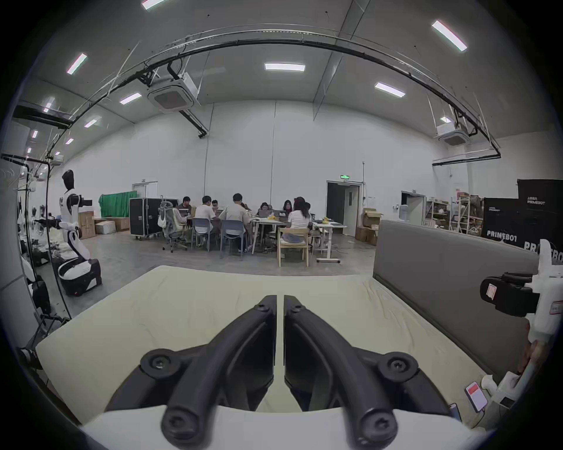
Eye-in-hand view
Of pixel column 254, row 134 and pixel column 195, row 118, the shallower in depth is pixel column 195, row 118.
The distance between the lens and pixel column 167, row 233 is 3.23 meters.
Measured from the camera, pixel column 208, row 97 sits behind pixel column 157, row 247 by 1.47 meters.
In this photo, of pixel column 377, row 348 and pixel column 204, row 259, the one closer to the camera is pixel column 377, row 348.
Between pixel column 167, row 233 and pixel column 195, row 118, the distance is 3.92 meters.
